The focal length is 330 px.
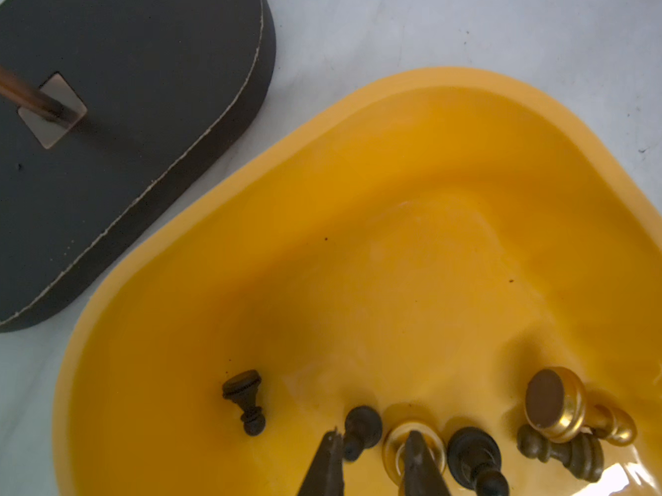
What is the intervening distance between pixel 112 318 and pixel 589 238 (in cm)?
13.7

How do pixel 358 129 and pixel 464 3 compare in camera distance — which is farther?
pixel 464 3

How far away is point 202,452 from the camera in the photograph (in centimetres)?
12.4

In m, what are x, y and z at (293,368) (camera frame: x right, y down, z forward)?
(-0.015, 0.048, 0.141)

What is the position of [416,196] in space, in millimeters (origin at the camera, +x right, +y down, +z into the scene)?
(37, -20, 140)

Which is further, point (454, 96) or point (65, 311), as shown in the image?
point (65, 311)

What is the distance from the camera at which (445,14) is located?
6.02 inches

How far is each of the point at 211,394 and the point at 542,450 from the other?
128mm

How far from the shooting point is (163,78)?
5.86 inches

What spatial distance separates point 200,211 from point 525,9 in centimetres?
16.4

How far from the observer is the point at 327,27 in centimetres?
16.1

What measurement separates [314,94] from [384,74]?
0.110ft

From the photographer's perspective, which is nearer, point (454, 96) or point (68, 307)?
point (454, 96)

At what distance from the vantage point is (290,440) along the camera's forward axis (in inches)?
5.43

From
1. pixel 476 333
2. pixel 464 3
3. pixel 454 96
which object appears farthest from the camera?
pixel 464 3

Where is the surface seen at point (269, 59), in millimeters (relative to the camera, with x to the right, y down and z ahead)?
(-27, -79, 155)

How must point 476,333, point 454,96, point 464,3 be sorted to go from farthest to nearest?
point 464,3, point 476,333, point 454,96

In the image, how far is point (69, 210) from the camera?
149 millimetres

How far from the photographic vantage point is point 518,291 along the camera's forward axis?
130mm

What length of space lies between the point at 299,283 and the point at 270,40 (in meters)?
0.10

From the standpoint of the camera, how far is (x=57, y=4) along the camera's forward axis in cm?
16.2

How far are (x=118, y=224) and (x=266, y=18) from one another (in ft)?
0.34

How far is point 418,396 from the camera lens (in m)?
0.13
